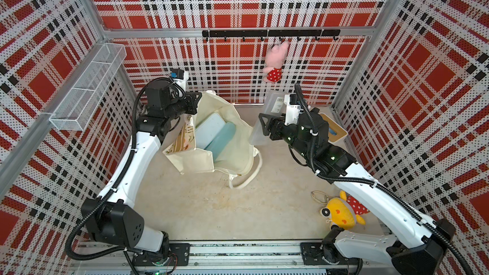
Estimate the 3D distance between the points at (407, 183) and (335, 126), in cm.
37.9
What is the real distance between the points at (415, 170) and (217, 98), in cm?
76.5
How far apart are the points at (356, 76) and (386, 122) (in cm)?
30.7
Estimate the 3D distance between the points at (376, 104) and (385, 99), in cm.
6.0
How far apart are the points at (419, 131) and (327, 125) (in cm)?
49.7
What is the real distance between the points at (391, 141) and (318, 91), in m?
0.467
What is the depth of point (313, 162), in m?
0.502
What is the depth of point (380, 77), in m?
0.914
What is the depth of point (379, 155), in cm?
92.2
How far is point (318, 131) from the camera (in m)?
0.480
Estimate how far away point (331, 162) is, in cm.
48.8
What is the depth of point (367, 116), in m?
1.000
